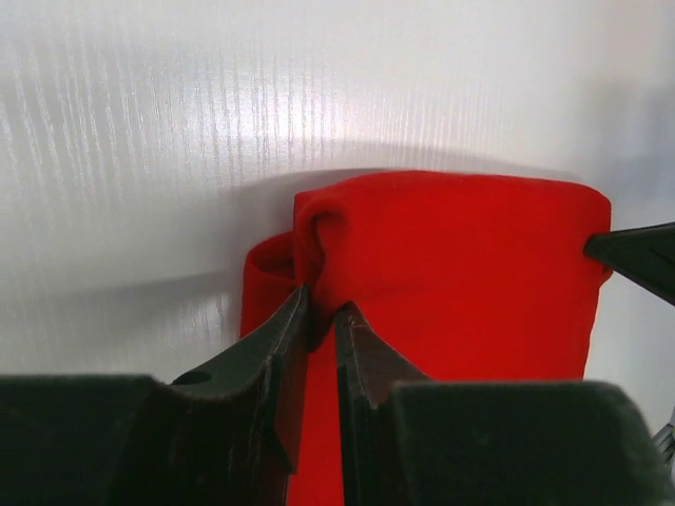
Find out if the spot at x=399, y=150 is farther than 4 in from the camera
Yes.
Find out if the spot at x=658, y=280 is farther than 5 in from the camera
Yes.
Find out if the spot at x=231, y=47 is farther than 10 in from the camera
No.
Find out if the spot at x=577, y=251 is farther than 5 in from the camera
Yes.
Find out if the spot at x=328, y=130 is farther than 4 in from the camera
Yes.
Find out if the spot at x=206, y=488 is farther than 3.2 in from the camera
No.
